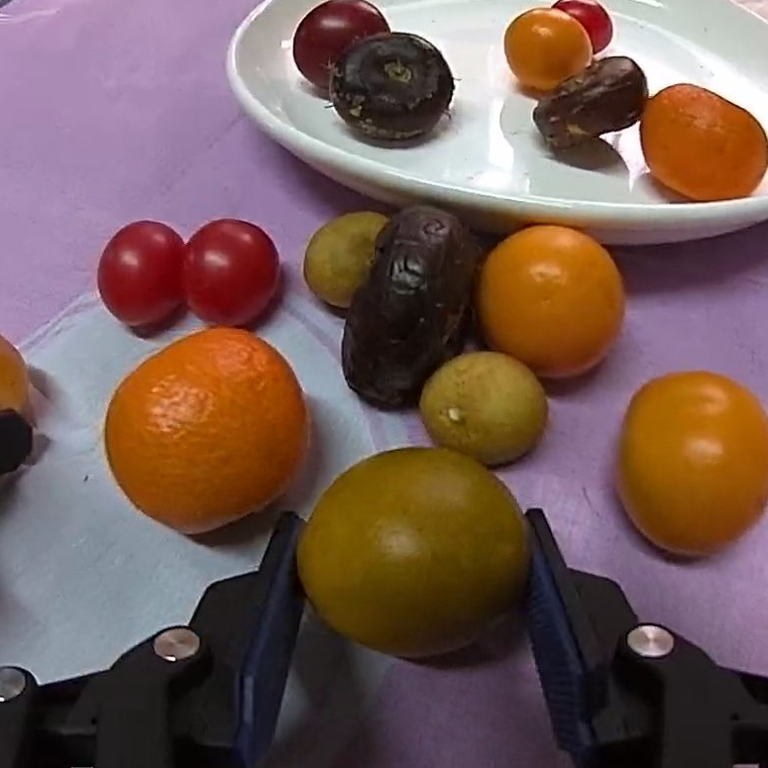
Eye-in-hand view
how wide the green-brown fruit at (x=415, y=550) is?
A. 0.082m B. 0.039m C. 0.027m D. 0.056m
B.
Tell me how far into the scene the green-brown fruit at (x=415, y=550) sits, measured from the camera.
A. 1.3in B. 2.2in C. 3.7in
C.
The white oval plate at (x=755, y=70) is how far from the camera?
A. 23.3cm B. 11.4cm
A.
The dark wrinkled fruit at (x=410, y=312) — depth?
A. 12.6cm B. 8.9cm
A.
